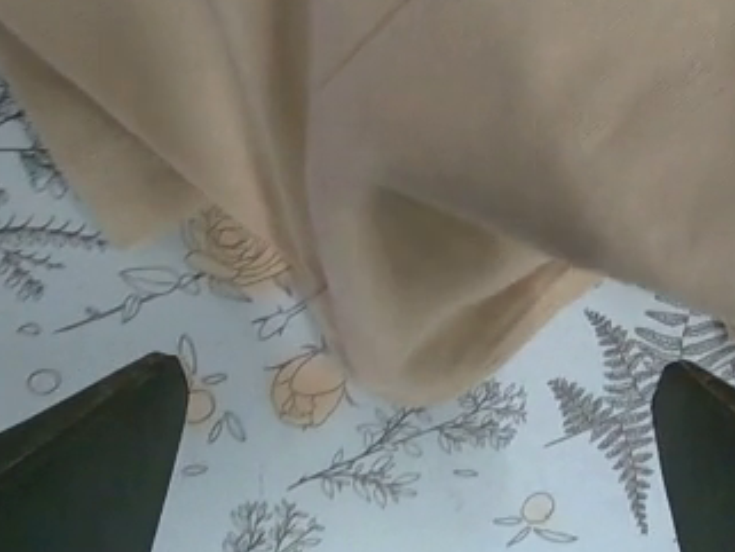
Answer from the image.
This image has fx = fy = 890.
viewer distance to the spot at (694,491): 13.0 cm
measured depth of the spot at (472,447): 21.5 cm
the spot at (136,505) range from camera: 13.3 cm
